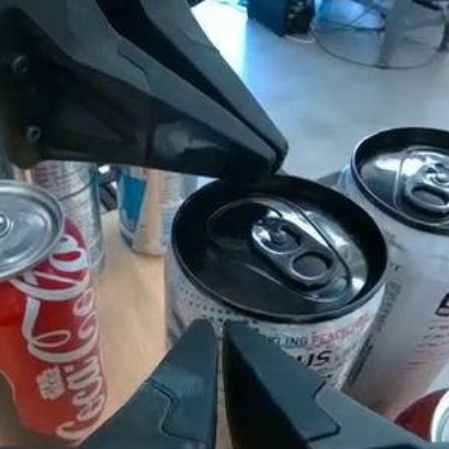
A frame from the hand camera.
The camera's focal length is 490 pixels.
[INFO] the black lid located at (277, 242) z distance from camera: 0.12 m.
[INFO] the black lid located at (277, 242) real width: 0.05 m.
